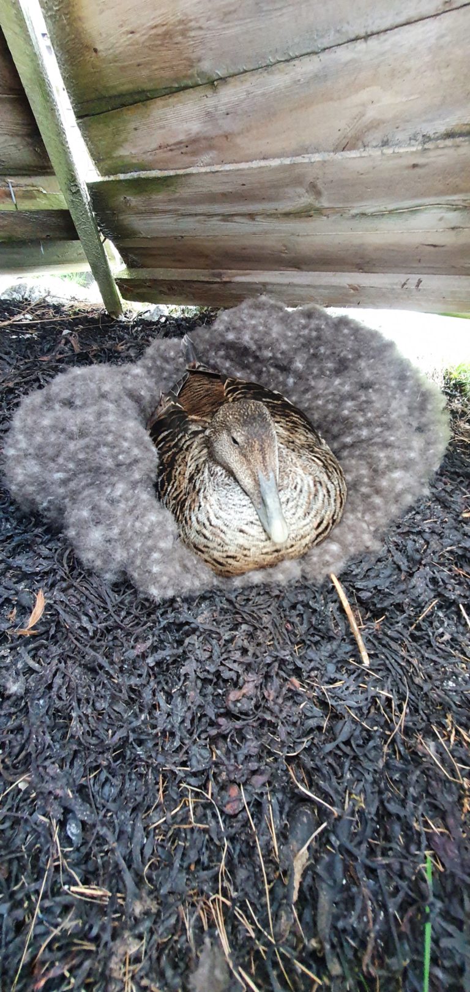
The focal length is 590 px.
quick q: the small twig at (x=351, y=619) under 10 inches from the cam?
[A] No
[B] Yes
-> [A]
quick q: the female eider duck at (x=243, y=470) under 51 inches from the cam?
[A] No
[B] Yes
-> [B]
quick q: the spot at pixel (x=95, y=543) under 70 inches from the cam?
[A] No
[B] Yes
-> [B]
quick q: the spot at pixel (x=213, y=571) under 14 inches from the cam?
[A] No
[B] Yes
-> [A]
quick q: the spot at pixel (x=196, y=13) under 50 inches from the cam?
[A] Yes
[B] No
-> [A]
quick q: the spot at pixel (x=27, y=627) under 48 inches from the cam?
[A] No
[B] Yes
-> [B]
